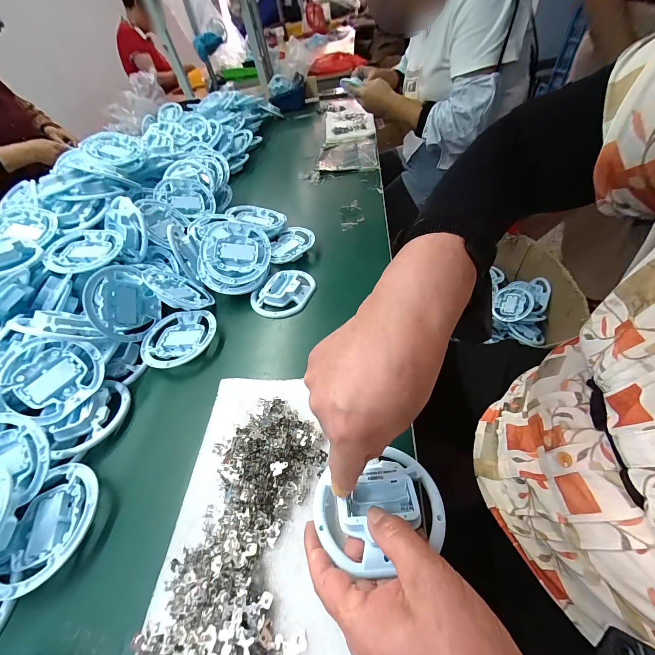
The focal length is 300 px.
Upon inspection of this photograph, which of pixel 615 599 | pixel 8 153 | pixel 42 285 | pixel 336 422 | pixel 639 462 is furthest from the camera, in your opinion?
pixel 8 153

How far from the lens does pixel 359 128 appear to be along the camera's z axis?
2.951 feet

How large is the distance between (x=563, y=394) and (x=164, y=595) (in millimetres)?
397

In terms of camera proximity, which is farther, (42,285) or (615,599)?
(42,285)

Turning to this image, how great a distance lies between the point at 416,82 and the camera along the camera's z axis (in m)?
0.748

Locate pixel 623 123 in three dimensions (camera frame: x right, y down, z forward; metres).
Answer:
(0.192, -0.133, 0.195)

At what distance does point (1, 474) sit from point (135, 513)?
0.125 m

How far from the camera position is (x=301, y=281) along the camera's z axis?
50.0 cm

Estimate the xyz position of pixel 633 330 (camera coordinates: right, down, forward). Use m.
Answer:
(0.220, 0.002, 0.215)

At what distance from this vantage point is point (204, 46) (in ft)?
5.138

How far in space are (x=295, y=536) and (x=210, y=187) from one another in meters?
0.658

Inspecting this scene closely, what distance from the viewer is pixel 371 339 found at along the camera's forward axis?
0.186 metres

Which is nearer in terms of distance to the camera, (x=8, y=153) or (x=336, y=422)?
(x=336, y=422)

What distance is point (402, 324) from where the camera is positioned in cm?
18.3

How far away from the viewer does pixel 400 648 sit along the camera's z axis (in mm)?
156

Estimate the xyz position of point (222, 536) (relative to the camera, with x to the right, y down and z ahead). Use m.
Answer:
(-0.090, 0.179, 0.256)

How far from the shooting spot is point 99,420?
354mm

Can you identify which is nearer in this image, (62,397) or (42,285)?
(62,397)

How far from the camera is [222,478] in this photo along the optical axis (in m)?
0.294

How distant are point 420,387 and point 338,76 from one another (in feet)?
5.710

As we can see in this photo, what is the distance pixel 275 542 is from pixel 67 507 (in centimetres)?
22.6

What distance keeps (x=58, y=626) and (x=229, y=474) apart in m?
0.169

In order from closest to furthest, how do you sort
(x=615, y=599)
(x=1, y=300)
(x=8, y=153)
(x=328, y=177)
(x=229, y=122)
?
(x=615, y=599) → (x=1, y=300) → (x=328, y=177) → (x=229, y=122) → (x=8, y=153)
